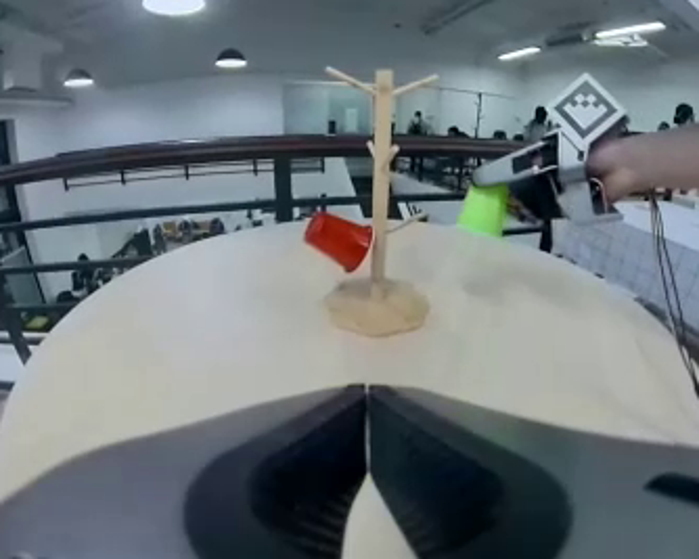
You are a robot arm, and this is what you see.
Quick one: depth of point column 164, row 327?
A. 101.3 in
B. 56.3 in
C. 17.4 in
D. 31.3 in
C.
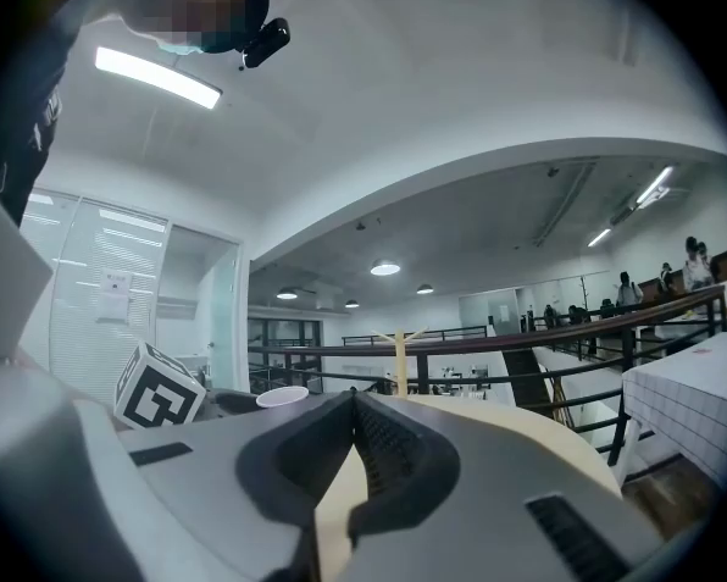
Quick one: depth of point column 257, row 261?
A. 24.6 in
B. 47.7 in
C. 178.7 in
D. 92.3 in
D.
